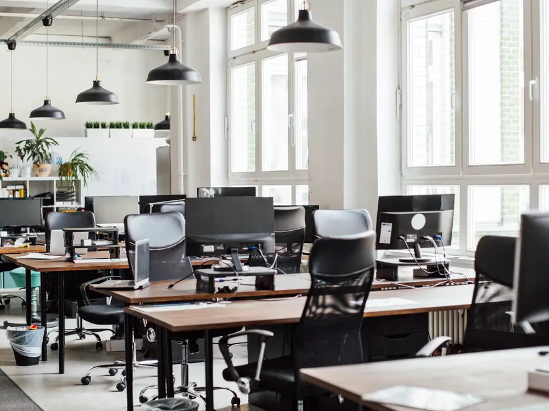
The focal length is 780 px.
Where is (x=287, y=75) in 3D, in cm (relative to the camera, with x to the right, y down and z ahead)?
(15, -147, 886)

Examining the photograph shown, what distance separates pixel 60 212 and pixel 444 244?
432cm

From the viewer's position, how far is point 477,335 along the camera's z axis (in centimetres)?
370

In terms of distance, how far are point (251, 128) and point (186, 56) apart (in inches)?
62.0

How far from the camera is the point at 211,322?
11.9ft

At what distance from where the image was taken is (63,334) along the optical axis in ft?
19.7

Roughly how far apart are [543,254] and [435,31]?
493cm

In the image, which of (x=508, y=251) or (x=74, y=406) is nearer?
(x=508, y=251)

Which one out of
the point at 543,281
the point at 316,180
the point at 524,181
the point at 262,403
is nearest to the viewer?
the point at 543,281

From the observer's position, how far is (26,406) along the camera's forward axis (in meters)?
5.09

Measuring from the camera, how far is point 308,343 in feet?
11.7

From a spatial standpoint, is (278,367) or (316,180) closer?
(278,367)

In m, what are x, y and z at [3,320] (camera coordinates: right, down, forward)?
(-2.96, 1.26, 8.58)

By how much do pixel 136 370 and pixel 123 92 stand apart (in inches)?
310

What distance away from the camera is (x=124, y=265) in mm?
6290

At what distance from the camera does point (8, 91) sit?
12391 mm

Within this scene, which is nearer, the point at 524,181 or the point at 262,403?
the point at 262,403

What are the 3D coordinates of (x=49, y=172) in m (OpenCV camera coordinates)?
(-3.22, -0.48, 11.22)

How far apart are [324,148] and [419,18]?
1519 mm

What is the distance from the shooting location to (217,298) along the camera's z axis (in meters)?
4.47

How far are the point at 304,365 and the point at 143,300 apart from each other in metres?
1.19

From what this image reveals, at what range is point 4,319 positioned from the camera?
28.4 ft

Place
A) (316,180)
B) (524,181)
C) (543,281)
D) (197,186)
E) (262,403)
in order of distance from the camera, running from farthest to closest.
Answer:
(197,186), (316,180), (524,181), (262,403), (543,281)
